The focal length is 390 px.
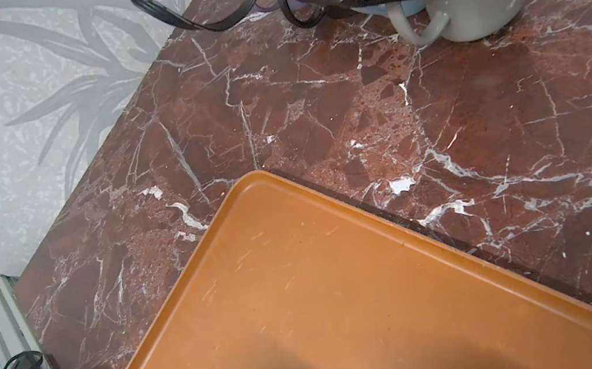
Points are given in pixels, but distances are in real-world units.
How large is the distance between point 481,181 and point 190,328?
290mm

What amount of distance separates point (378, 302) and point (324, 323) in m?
0.047

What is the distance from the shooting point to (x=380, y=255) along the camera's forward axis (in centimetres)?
30.2

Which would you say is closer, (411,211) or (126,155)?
(411,211)

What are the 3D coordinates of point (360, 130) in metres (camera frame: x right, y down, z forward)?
(0.062, -0.047, 0.376)

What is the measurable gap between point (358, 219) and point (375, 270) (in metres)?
0.045

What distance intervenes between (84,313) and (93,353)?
0.207 feet

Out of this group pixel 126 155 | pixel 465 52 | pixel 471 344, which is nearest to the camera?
pixel 471 344

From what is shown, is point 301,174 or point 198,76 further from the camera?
point 198,76

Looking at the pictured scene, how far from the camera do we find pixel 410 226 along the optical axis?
303 millimetres

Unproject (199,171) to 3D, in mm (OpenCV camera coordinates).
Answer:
(-119, -13, 491)

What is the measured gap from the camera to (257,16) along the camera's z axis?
579mm

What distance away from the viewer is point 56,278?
0.568m

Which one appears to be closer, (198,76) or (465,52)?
(465,52)

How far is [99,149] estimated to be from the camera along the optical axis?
2.217 feet

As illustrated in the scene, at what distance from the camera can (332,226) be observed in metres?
0.339

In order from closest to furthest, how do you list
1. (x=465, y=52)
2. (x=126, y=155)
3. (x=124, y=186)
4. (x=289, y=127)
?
(x=465, y=52)
(x=289, y=127)
(x=124, y=186)
(x=126, y=155)

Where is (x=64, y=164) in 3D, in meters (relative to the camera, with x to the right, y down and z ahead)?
(-0.407, -0.032, 0.707)

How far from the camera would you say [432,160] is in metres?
0.318

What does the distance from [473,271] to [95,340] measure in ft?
1.385

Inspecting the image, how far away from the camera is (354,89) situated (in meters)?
0.405

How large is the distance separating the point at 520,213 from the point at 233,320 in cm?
25.0

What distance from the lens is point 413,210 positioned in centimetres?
30.8
